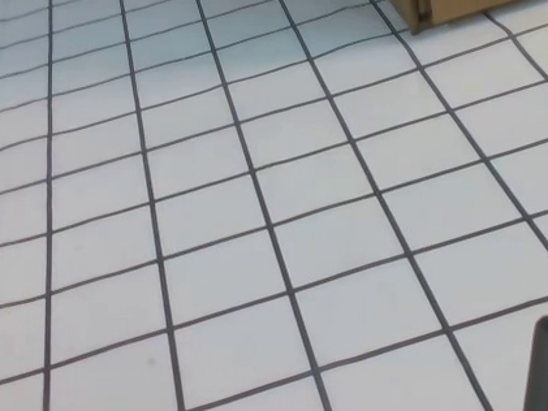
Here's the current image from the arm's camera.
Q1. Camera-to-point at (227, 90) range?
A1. Approx. 40.2 centimeters

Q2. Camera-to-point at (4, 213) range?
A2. Approx. 36.5 centimeters

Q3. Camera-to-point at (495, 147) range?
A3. Approx. 32.7 centimeters

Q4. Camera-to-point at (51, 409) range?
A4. Approx. 27.7 centimeters

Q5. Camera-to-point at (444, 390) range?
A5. Approx. 24.8 centimeters

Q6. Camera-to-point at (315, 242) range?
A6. Approx. 30.9 centimeters

